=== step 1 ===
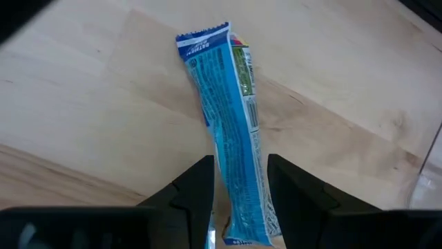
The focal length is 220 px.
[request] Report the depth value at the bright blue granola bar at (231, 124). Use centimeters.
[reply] Depth: 12.5cm.
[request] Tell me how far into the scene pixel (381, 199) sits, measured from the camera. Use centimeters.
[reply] Roughly 18.1cm from the viewpoint.
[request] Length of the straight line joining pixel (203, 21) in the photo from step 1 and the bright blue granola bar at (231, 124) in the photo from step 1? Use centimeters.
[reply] 6.3cm or so.
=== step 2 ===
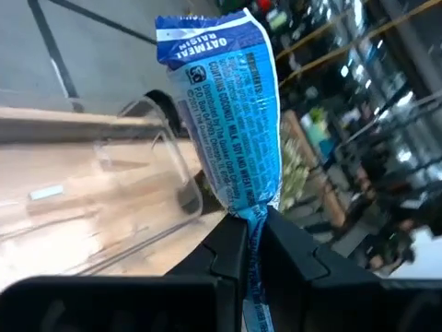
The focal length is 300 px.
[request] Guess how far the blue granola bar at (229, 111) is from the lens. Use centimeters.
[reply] It's roughly 8.6cm from the lens.
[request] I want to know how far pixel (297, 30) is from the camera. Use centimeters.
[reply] It's roughly 383.8cm from the lens.
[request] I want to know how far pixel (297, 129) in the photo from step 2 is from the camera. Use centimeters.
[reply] It's 189.4cm away.
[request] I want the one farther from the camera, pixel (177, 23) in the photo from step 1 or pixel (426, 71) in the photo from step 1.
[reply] Pixel (426, 71) in the photo from step 1, by depth.
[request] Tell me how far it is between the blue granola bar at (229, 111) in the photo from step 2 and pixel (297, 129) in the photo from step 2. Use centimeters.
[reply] I get 188.3cm.
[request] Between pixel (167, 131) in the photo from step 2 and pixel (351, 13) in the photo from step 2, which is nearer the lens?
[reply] The closer one is pixel (167, 131) in the photo from step 2.
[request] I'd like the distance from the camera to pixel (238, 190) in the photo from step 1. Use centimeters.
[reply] 12.9cm from the camera.
